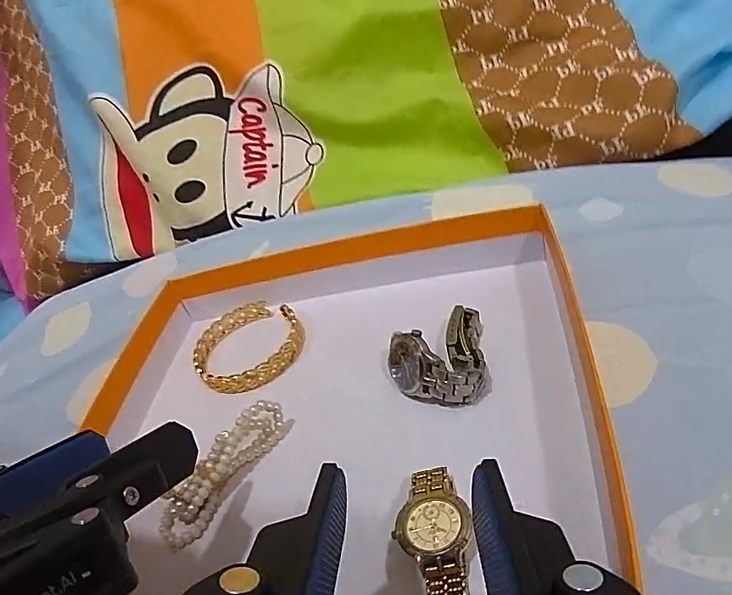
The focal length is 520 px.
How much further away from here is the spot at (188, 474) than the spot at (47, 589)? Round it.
It's 3 inches deeper.
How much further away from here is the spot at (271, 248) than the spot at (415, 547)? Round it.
It's 8 inches deeper.
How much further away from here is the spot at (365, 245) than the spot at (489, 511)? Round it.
It's 6 inches deeper.
